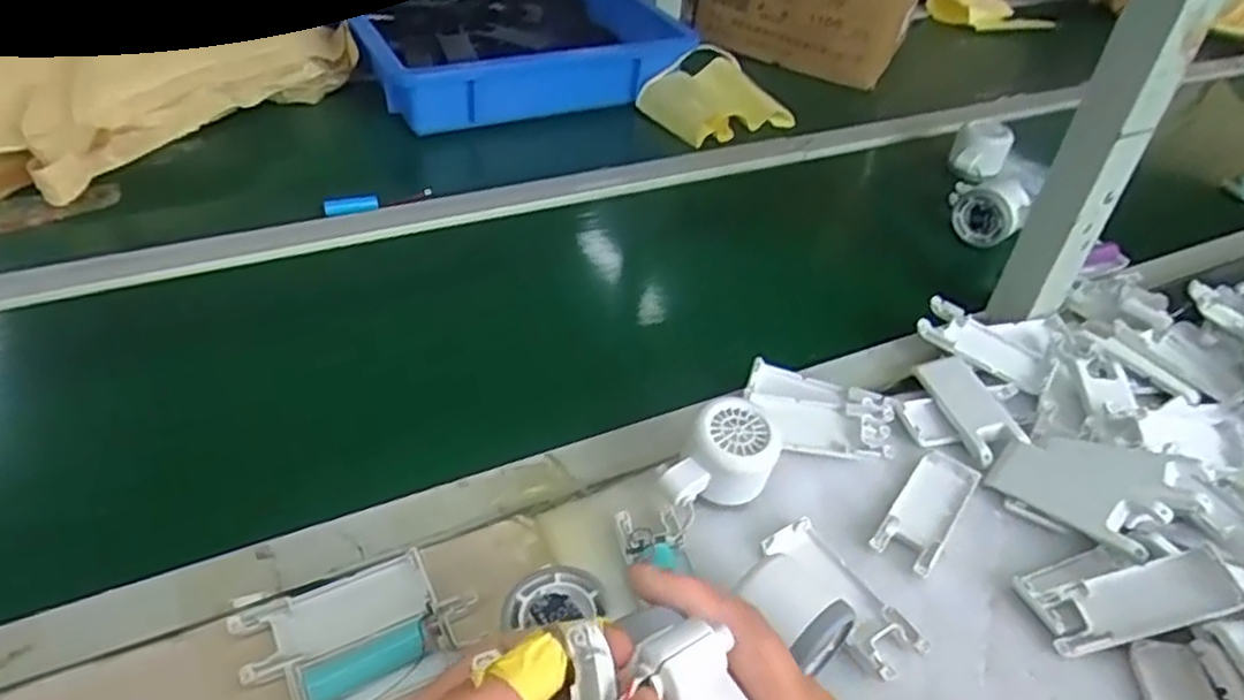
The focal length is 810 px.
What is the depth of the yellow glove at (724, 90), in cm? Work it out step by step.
Endpoints: (701, 44), (788, 129)
True span ≈ 14.9 cm
Apparent span = √((788 − 701)² + (129 − 44)²) = 122 px
Depth = focal length × true span / apparent span = 810 × 14.9 / 122 = 98.9 cm
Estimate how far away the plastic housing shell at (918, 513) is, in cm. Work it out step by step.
Endpoints: (973, 468), (914, 573)
True span ≈ 8.0 cm
Apparent span = √((973 − 914)² + (573 − 468)²) = 120 px
Depth = focal length × true span / apparent span = 810 × 8.0 / 120 = 54.0 cm
